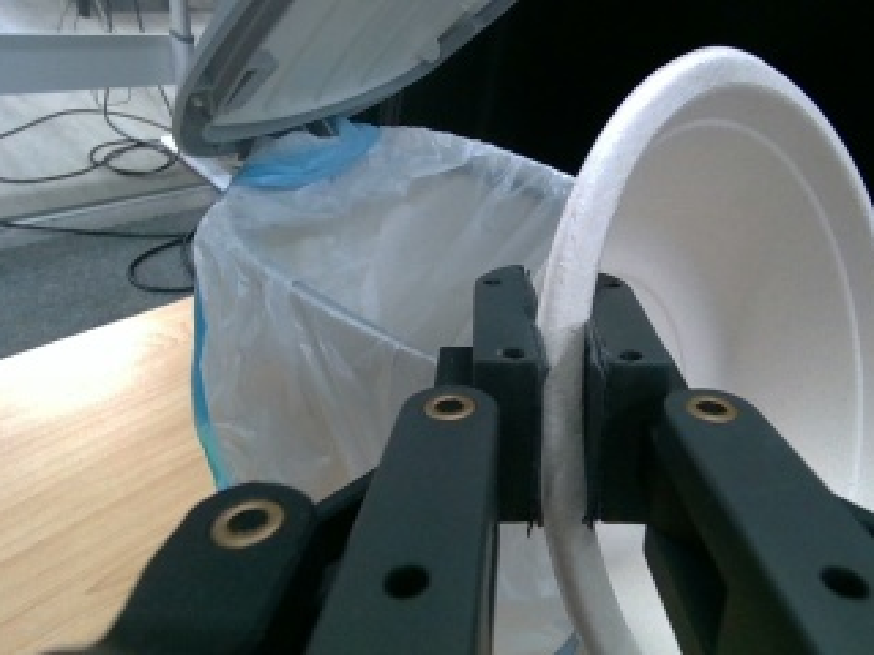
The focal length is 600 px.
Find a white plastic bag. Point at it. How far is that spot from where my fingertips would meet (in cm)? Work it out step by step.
Where the fingertips would meet: at (534, 302), depth ~ 10.8 cm
White plastic bag: at (340, 263), depth ~ 31.1 cm
Forward = object depth - fingertip depth = 31.1 - 10.8 = 20.3 cm
Right of the fingertips ~ -9.3 cm
Down from the fingertips ~ -2.9 cm
Total distance = sqrt(forward**2 + right**2 + down**2) = sqrt(20.3**2 + (-9.3)**2 + (-2.9)**2) = 22.5 cm
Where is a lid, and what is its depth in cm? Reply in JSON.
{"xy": [260, 66], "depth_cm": 17.2}
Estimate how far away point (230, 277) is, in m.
0.202
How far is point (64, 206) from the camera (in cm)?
164.8
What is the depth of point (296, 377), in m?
0.204
